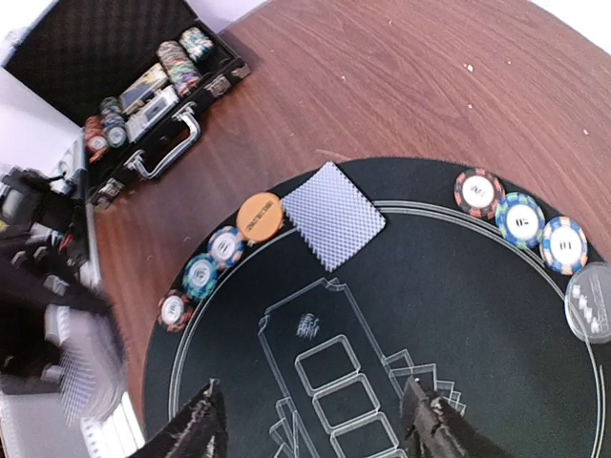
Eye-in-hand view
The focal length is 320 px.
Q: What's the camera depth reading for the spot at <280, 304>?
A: Maybe 275 mm.
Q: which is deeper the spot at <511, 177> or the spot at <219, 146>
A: The spot at <219, 146> is more distant.
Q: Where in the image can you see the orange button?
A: <260, 216>
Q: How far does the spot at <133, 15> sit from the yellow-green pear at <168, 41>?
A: I can't answer that: there isn't a yellow-green pear in the photo.
